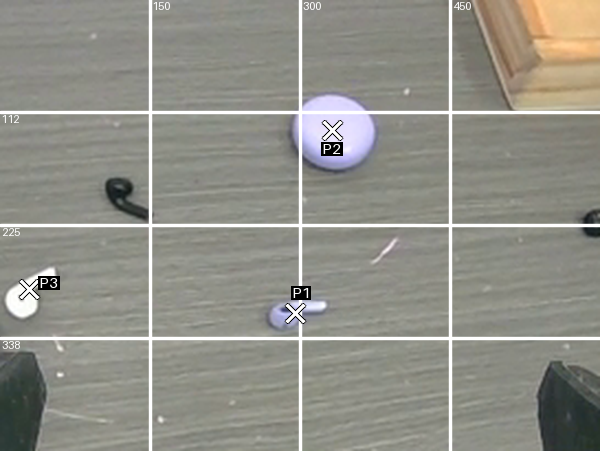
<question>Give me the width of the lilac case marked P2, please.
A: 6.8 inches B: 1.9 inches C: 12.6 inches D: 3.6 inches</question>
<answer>B</answer>
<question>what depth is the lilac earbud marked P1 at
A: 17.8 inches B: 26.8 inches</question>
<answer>A</answer>
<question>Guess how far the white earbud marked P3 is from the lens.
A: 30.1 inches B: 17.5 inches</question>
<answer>B</answer>
